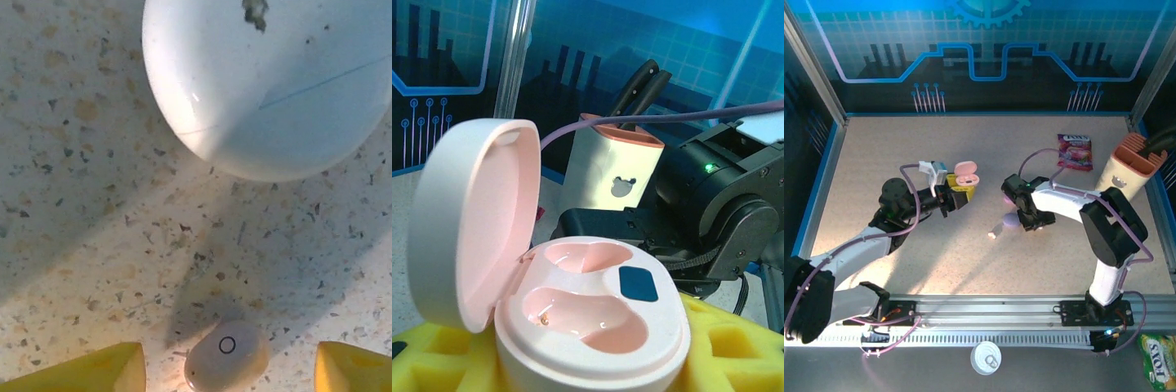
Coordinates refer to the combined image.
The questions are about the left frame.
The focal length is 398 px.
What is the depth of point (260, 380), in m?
0.111
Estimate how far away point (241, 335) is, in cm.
10.0
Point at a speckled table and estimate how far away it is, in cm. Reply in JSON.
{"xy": [21, 172], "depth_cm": 7.7}
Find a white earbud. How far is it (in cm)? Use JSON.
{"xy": [225, 359], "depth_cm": 9.8}
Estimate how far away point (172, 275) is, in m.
0.093
